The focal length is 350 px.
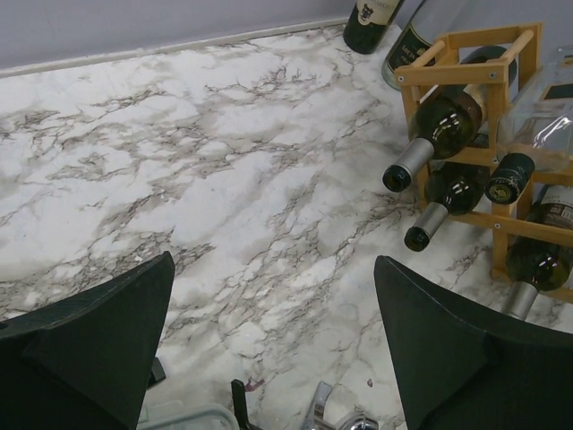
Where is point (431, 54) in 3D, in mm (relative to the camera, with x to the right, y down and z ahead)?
(182, -212, 446)

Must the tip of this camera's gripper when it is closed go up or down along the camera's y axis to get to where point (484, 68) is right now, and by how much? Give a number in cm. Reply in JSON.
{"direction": "up", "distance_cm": 17.4}

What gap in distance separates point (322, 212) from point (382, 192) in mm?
114

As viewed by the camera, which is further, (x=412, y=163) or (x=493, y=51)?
(x=493, y=51)

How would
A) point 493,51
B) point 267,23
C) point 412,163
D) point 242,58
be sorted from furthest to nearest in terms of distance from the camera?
point 267,23 → point 242,58 → point 493,51 → point 412,163

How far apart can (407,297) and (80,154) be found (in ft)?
1.540

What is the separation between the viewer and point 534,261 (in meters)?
0.457

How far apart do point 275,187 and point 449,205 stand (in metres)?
0.239

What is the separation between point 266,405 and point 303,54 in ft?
1.854

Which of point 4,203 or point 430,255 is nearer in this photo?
point 4,203

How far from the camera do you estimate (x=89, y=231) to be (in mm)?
415

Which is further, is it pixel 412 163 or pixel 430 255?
pixel 430 255

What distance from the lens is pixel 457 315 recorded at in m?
0.084

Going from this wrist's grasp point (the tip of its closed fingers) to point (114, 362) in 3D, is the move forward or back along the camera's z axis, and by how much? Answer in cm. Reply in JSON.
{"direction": "back", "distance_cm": 5.2}

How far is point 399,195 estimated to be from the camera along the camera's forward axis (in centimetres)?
56.2

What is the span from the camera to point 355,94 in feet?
2.057

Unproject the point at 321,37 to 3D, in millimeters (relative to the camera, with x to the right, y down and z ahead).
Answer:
(62, -348, 666)

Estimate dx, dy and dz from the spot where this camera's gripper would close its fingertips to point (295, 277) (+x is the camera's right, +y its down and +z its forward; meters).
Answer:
(0.014, 0.057, 0.312)

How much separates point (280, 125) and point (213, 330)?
321 millimetres

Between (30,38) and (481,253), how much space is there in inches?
28.38

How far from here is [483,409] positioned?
0.071 metres

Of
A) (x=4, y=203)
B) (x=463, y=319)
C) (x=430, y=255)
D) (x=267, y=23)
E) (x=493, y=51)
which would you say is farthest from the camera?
(x=267, y=23)

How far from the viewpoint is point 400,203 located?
55.6cm

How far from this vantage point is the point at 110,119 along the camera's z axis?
0.480 meters

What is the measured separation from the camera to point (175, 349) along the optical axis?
1.279 ft

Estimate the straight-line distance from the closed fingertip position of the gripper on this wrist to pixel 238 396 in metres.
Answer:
0.264

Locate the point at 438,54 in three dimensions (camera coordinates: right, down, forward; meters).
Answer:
(0.197, -0.219, 0.461)
